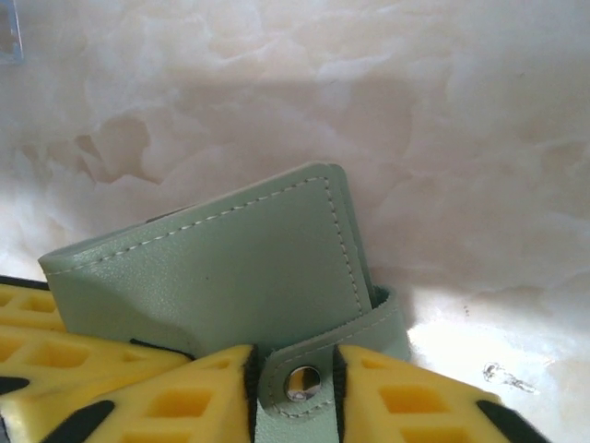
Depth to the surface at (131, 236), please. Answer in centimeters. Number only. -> 9
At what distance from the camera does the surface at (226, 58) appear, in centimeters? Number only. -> 12
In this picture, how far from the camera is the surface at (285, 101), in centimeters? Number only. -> 12
